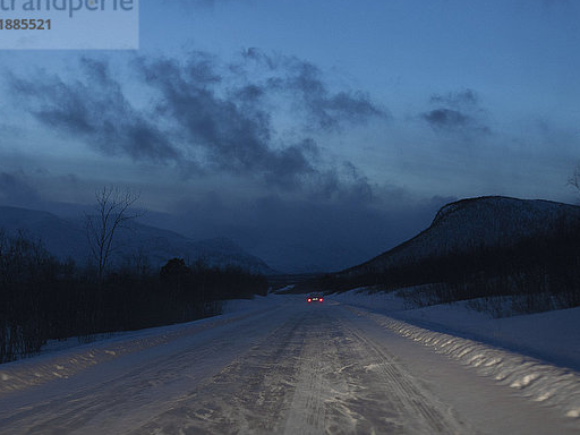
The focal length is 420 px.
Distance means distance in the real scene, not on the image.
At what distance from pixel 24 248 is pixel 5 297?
2.43 m

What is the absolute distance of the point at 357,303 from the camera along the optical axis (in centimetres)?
4555

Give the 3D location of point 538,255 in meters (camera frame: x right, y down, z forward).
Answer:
(12.66, 1.94, 20.85)

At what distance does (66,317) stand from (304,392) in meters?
15.8

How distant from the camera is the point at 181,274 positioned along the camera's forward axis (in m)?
55.9

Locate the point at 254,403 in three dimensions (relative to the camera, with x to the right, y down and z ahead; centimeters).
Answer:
(-41, 220, 502)

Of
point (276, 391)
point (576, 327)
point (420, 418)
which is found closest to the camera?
point (420, 418)

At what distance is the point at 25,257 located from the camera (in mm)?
16440

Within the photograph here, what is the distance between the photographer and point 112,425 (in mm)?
4363

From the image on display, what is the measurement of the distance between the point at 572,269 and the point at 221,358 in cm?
1553

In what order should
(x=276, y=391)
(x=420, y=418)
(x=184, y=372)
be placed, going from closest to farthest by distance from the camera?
1. (x=420, y=418)
2. (x=276, y=391)
3. (x=184, y=372)

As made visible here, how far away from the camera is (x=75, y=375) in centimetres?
756

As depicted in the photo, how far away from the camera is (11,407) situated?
5481mm

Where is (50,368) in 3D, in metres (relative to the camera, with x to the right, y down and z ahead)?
(-4.41, 2.79, 8.01)

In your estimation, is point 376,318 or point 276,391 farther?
point 376,318

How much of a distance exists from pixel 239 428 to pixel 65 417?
83.0 inches

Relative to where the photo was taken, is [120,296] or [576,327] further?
[120,296]

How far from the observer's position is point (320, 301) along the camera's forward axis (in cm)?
5444

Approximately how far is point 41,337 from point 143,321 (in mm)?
8899

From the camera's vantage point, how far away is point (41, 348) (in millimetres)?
14581

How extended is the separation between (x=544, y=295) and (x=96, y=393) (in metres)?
18.1

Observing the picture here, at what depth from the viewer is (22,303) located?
1450 centimetres

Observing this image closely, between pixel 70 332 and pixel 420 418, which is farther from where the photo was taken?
pixel 70 332
